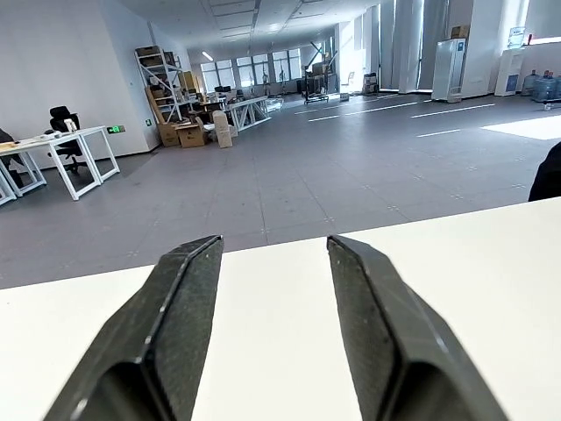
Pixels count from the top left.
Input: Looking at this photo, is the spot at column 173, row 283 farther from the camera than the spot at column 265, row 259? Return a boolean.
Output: False
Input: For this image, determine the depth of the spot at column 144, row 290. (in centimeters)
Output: Around 6.4 cm.
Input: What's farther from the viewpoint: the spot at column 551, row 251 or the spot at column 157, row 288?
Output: Probably the spot at column 551, row 251.
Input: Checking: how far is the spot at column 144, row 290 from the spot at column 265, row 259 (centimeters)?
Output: Approximately 28.9 cm.
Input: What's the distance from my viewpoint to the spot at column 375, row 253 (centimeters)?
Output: The depth is 7.4 cm.
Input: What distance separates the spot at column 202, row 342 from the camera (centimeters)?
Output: I'd estimate 7.7 cm.
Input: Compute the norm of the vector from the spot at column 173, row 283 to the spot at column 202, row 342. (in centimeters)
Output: 2.3 cm or so.
